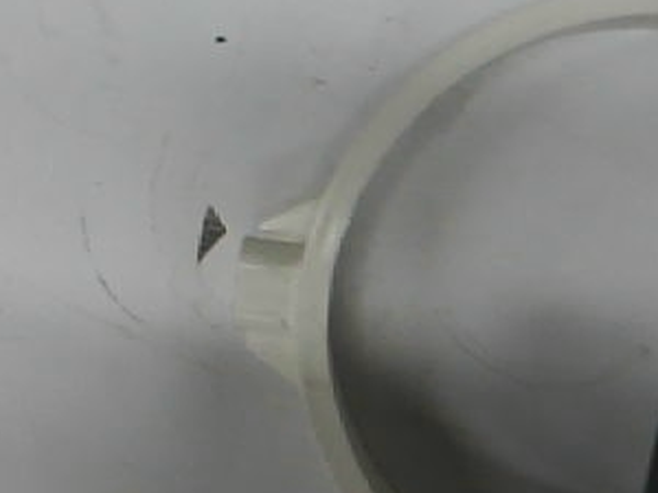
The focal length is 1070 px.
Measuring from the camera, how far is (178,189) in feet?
0.678

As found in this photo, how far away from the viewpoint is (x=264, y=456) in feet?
0.687

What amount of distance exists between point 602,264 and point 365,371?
1.93 inches

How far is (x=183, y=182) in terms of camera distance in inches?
8.13

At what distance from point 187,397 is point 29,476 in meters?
0.036

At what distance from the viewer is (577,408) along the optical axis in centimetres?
20.7

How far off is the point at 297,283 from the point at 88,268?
41 mm

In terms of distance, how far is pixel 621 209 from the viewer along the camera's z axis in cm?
20.4

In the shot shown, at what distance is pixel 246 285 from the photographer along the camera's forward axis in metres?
0.207

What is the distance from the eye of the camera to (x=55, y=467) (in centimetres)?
21.1

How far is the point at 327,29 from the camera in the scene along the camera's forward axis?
20.4cm

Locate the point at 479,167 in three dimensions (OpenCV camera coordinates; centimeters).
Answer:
(2.8, -1.5, 20.4)

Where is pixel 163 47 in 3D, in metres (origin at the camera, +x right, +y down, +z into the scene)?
(-0.032, -0.038, 0.205)

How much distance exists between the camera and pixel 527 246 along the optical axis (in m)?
0.205

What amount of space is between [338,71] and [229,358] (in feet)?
0.194

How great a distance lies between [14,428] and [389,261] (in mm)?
81

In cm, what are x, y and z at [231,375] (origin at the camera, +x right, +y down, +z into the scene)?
(-1.9, 2.5, 20.9)
